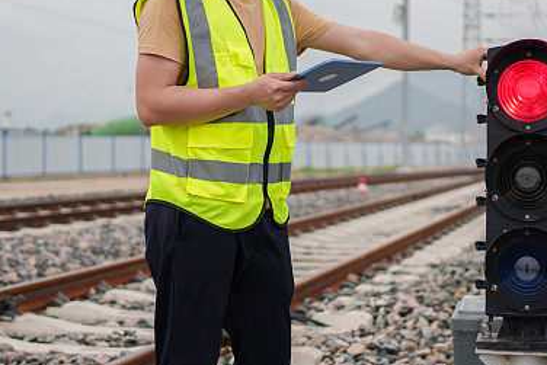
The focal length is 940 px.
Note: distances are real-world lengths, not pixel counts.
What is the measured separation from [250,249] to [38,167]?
33345 mm

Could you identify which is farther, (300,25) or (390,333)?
(390,333)

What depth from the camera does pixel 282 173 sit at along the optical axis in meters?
2.89

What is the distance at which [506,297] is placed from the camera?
253 centimetres

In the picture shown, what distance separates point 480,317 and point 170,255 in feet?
4.20

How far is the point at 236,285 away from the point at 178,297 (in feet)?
0.68

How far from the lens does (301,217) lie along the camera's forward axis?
14.8m

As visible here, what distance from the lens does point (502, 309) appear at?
254 centimetres

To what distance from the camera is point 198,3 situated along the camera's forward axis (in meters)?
2.70

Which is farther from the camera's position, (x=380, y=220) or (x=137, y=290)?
(x=380, y=220)

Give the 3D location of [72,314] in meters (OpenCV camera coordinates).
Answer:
(-1.40, 0.92, 6.64)

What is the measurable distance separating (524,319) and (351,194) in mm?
19815

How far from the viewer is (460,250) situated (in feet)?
35.5

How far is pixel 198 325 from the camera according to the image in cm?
275

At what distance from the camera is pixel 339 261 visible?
368 inches

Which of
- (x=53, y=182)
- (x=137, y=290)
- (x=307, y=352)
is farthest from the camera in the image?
(x=53, y=182)

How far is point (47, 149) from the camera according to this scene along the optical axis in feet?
117

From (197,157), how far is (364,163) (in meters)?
54.5

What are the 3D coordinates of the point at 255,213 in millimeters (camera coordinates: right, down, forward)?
(-53, 89, 2770)

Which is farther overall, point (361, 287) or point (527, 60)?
point (361, 287)

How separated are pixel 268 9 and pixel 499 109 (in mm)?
811

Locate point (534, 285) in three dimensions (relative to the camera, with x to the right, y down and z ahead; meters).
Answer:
(0.71, 0.28, 2.54)

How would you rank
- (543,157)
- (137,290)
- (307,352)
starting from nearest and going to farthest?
(543,157), (307,352), (137,290)
